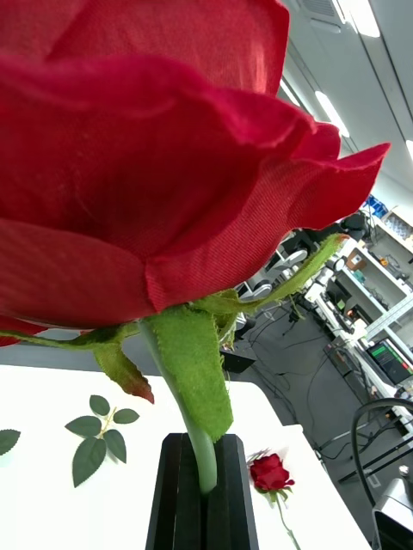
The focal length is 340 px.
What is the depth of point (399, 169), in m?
5.214
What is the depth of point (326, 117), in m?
5.518
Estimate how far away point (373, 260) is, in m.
5.054
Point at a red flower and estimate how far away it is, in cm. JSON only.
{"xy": [270, 473], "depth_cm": 69.4}
